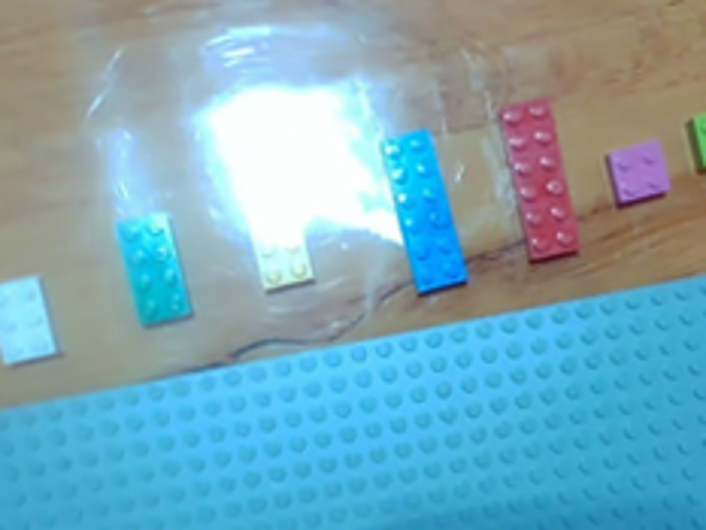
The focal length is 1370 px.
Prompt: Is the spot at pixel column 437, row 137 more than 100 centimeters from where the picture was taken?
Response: nope

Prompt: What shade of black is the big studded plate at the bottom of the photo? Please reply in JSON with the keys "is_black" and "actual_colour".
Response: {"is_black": false, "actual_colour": "light blue"}

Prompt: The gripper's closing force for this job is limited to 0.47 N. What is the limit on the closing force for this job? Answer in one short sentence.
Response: The closing force is limited to 0.47 N.

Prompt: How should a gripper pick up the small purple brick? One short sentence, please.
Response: Grip it gently by two opposite sides and lift it straight up.

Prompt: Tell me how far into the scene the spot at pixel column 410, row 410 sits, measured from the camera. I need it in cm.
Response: 42.6 centimeters

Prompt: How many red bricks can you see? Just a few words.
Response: Just one red brick.

